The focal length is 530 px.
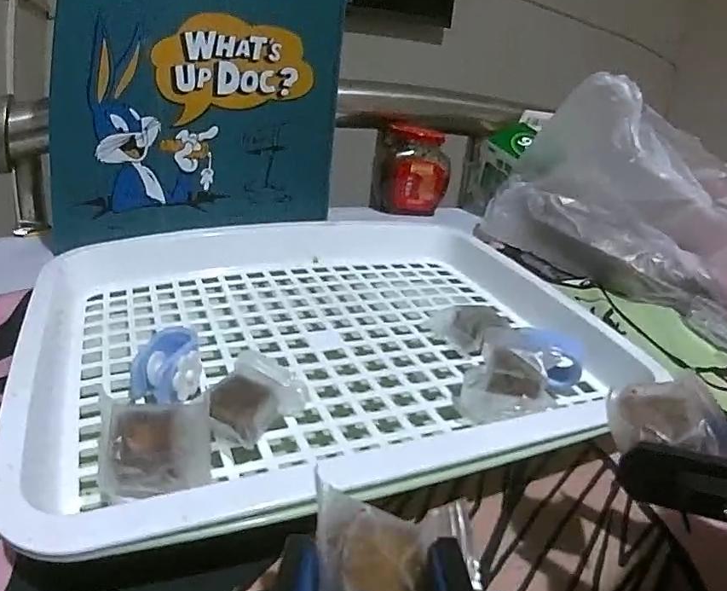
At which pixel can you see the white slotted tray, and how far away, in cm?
[37, 512], 12.5 cm

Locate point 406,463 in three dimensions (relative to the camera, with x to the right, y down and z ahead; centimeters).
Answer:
(1.4, 5.4, 16.2)

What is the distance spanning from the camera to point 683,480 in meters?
0.12

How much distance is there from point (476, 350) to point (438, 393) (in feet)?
0.18

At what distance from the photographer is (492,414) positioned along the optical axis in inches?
8.83

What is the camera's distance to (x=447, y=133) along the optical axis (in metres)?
0.65

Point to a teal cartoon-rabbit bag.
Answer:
(201, 95)

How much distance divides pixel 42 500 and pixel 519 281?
0.31 meters

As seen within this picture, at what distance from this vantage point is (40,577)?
13.7 cm

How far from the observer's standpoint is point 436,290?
1.188 feet

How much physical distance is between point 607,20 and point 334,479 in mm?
2300

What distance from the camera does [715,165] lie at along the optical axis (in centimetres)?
43.0

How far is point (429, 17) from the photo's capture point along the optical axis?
5.015ft

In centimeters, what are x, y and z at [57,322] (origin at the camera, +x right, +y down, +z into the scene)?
(-16.5, 0.7, 24.9)

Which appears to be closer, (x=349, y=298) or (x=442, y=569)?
(x=442, y=569)

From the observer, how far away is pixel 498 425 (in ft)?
0.61

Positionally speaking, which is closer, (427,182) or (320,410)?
(320,410)

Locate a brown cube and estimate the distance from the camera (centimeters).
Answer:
(374, 561), 10.3 centimeters

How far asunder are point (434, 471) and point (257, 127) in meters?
0.38

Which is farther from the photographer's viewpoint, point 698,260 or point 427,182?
point 427,182
